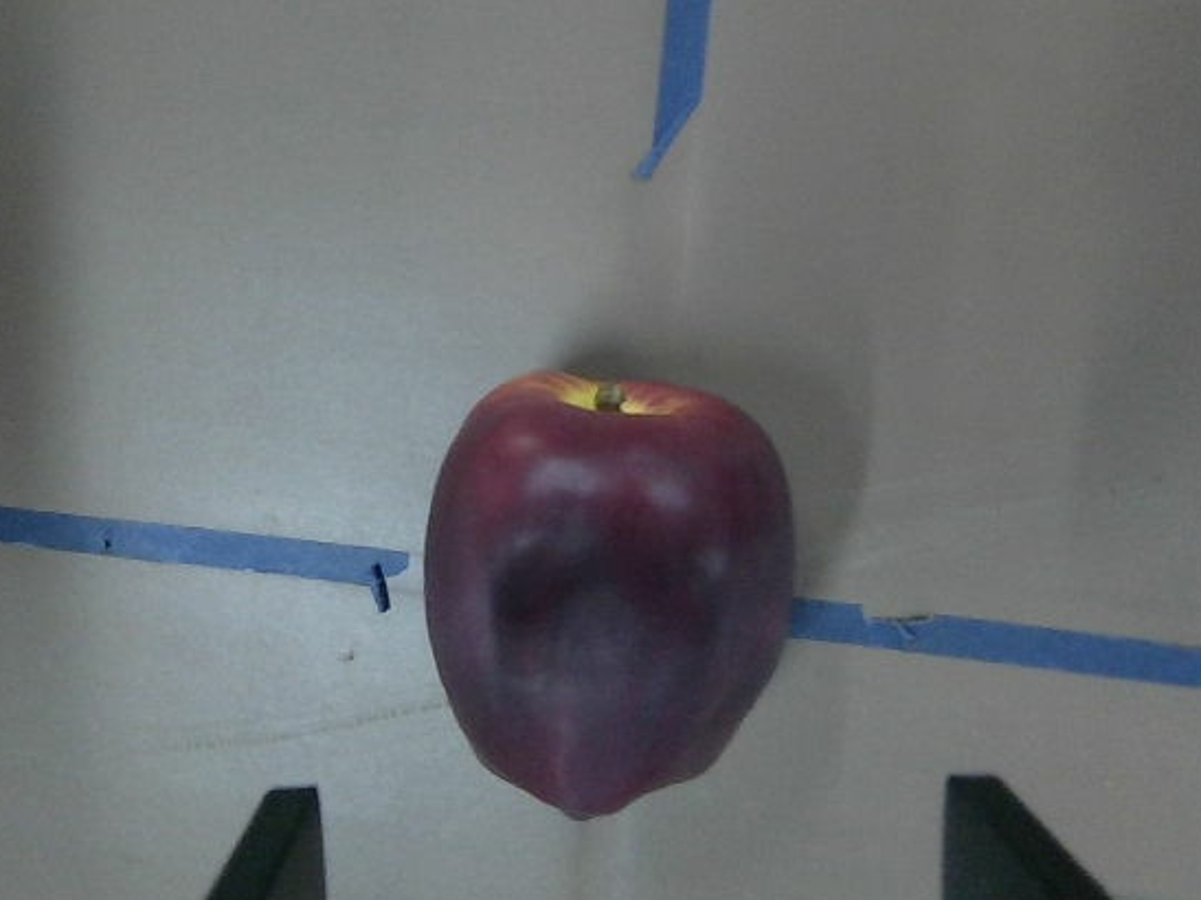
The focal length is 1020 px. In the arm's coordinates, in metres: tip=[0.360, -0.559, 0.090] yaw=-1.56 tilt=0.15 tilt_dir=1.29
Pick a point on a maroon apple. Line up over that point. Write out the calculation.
Maroon apple: at (609, 591)
Going straight down, the gripper lands at: (637, 737)
Gap right in the image: about -0.005 m
Gap up in the image: about 0.028 m
Image right, in the arm's axes = (cos(yaw), sin(yaw)) = (cos(-1.56), sin(-1.56)) = (0.011, -1.000)
Image up, in the arm's axes = (-sin(yaw), cos(yaw)) = (1.000, 0.011)
Move = gap right * image right + gap up * image up = -0.005 * (0.011, -1.000) + 0.028 * (1.000, 0.011) = (0.028, 0.005) m
New position = tip + move = (0.360, -0.559) + (0.028, 0.005) = (0.388, -0.554) m
Distance to move = sqrt(0.028^2 + 0.005^2) = 0.028 m
Already lined up (within 0.02 m)? 0.028 >= 0.02, so no
